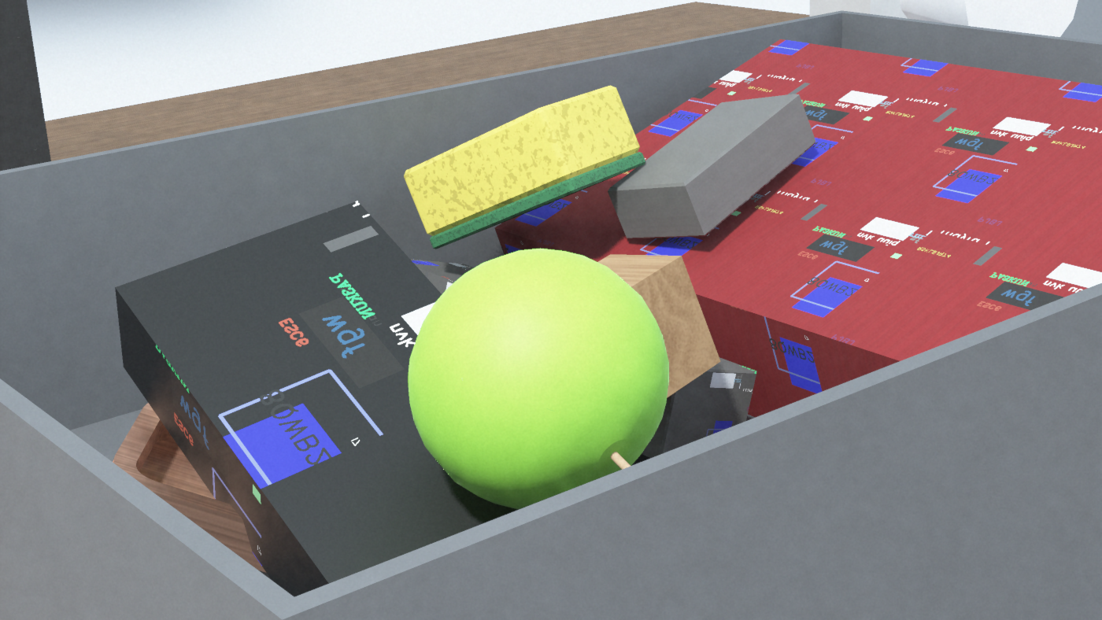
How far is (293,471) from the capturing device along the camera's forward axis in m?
0.474

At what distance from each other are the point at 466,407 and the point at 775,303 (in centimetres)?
23.2

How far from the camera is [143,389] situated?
1.759 feet

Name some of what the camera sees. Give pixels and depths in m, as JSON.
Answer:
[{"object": "block", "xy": [712, 167], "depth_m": 0.672}]

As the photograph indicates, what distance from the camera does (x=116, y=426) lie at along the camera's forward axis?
692mm

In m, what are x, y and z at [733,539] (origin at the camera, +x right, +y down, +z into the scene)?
(0.043, 0.054, 0.374)

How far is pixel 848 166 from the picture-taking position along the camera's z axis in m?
0.708

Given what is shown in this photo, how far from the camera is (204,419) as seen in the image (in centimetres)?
49.1

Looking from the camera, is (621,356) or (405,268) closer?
(621,356)

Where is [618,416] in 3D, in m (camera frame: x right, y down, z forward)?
(0.018, 0.029, 0.434)

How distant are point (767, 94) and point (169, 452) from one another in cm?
38.1

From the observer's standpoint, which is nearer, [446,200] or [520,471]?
[520,471]

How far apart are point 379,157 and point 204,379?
278mm

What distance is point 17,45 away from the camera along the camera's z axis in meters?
2.796

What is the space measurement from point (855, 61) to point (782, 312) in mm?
225

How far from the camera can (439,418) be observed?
436 mm

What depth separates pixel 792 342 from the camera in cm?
61.9

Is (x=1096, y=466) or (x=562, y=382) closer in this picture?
(x=562, y=382)
